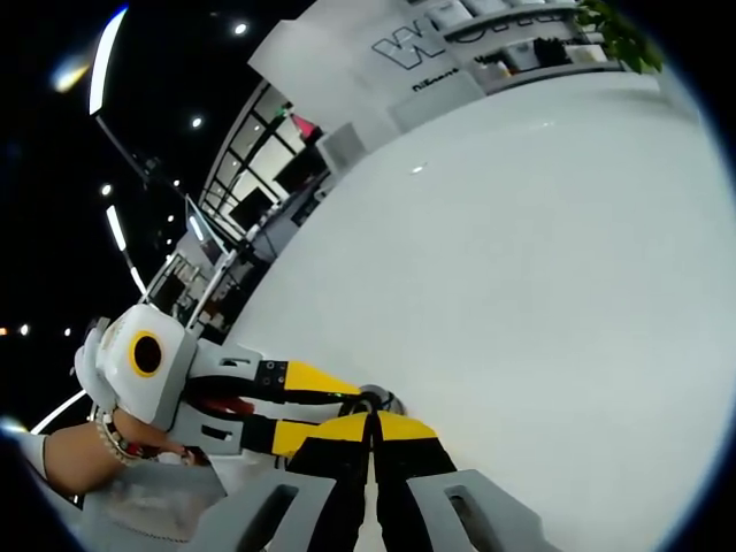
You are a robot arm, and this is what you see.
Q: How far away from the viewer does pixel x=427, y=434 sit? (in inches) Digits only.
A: 3.1
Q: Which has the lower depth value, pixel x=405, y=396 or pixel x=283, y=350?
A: pixel x=405, y=396
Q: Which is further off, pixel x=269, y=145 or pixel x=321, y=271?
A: pixel x=269, y=145
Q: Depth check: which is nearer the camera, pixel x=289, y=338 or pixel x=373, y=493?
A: pixel x=373, y=493
